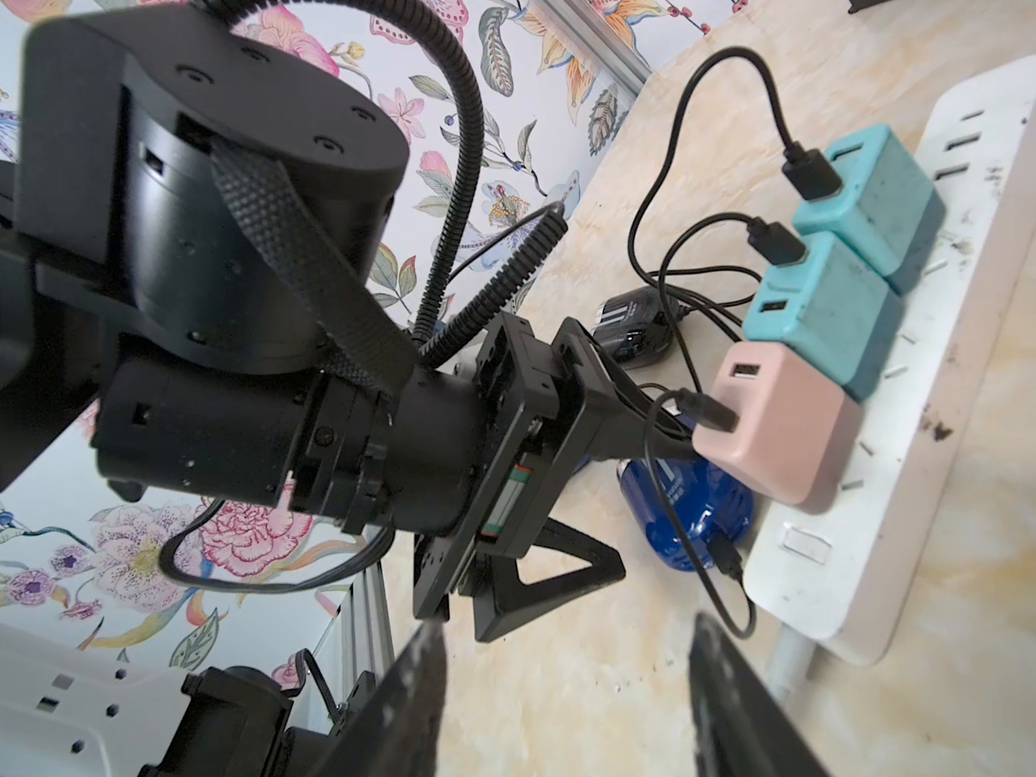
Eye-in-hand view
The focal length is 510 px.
I'd like to know the width of the pink adapter @ (x=777, y=431). Measure in millimetres. A rough figure will do. -> 52 mm
Estimate the distance from the camera to the white power strip @ (x=959, y=368). Measure in millimetres. A rough figure will do. -> 175 mm
Depth reading at the pink adapter @ (x=777, y=431)? Measure in millimetres. A rough figure will do. -> 162 mm
